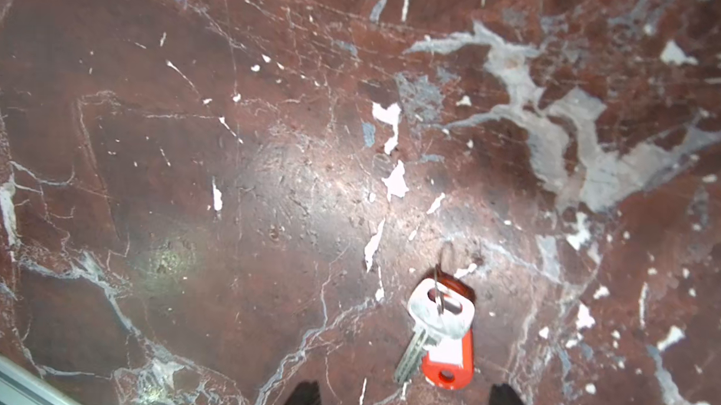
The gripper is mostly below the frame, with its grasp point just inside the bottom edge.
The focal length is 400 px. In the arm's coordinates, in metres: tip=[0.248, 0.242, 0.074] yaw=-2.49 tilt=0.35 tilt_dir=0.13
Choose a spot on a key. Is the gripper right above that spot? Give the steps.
Key: pixel (442, 312)
Spot straight below the gripper: (445, 263)
Error right in the picture ≈ 0.000 m
Error up in the picture ≈ -0.019 m
Picture right, in the arm's axes = (cos(yaw), sin(yaw)) = (cos(-2.49), sin(-2.49)) = (-0.795, -0.606)
Picture up, in the arm's axes = (-sin(yaw), cos(yaw)) = (0.606, -0.795)
Move = error right × picture right + error up × picture up = 0.000 × (-0.795, -0.606) + (-0.019) × (0.606, -0.795) = (-0.012, 0.015) m
Target = tip + move = (0.248, 0.242) + (-0.012, 0.015) = (0.236, 0.257) m
Distance to move = √((-0.012)² + 0.015²) = 0.019 m
Lined up (within 0.02 m)? 0.019 < 0.02, so yes
